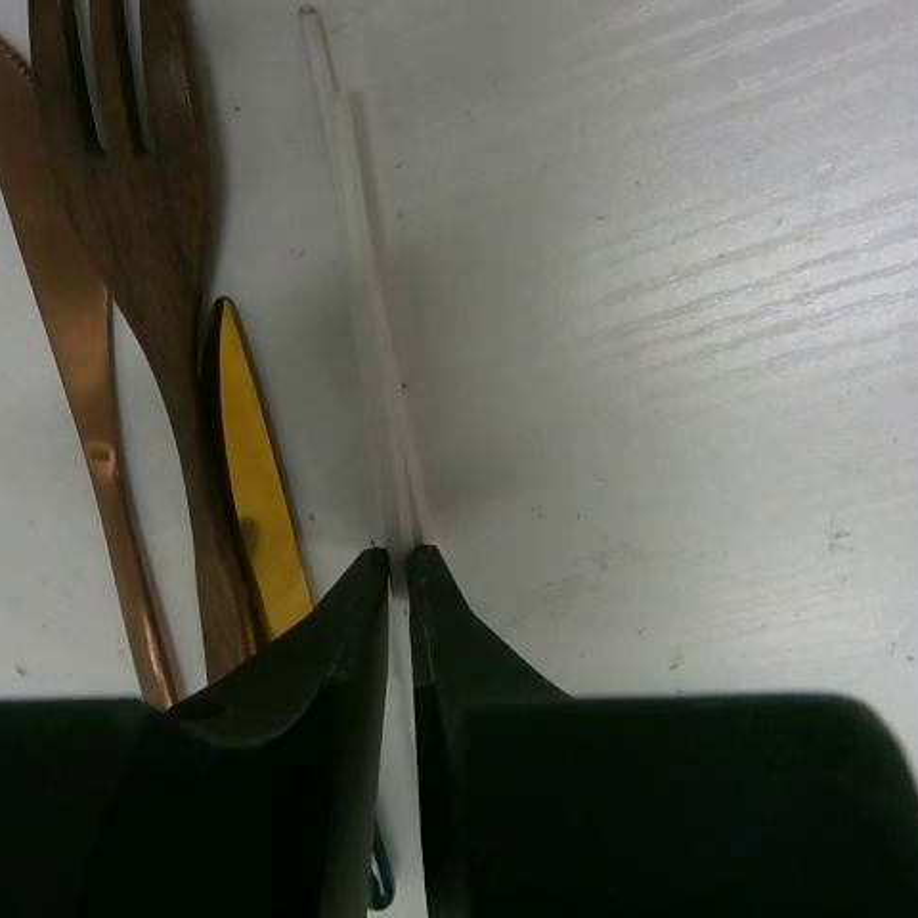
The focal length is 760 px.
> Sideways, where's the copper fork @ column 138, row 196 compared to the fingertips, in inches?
1.5 in left, approximately.
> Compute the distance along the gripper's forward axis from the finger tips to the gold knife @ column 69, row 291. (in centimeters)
2.4 cm more.
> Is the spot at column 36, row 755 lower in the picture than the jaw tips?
Yes.
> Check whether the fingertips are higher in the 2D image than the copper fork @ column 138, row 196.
No.
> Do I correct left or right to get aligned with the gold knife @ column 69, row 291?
Easy: left.
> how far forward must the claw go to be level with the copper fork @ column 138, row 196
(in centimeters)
2.5 cm or so.
